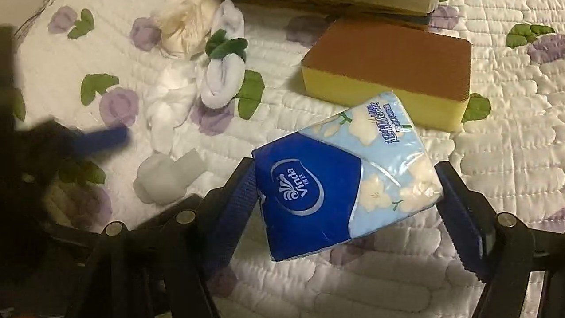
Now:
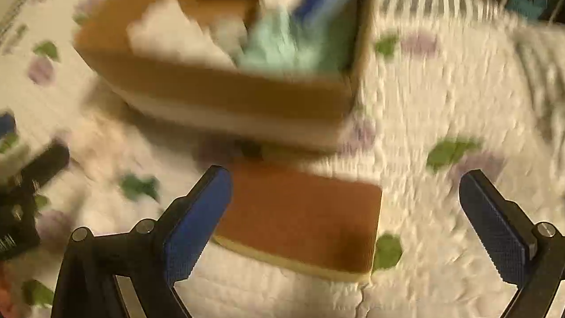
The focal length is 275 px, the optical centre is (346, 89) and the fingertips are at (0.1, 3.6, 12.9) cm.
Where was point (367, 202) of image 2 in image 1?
[460, 50]
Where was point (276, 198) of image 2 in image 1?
[375, 44]
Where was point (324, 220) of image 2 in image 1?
[421, 61]
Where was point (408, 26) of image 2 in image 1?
out of view
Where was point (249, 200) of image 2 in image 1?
[350, 44]
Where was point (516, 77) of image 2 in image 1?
out of view
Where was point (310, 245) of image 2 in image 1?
[410, 78]
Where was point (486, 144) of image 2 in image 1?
[558, 28]
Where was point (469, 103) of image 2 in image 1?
out of view
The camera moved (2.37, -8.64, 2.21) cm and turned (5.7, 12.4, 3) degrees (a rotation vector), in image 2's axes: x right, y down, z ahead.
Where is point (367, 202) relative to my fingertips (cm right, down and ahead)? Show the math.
Match in image 1: (460, 50)
Lens distortion: too large to triangulate
Depth by eye ~ 17.1 cm
Right of the camera ~ 1.4 cm
Down from the camera ~ 7.4 cm
From the fingertips = (right, down, depth) - fingertips = (1.4, 7.4, 17.1) - (0.1, 3.6, 12.9) = (1.3, 3.8, 4.2) cm
Between the fingers? no
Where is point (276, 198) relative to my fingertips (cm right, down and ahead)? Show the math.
Match in image 1: (375, 44)
Lens distortion: too large to triangulate
Depth by eye ~ 17.0 cm
Right of the camera ~ -4.7 cm
Down from the camera ~ 7.3 cm
From the fingertips = (right, down, depth) - fingertips = (-4.7, 7.3, 17.0) - (0.1, 3.6, 12.9) = (-4.8, 3.7, 4.1) cm
Between the fingers? no
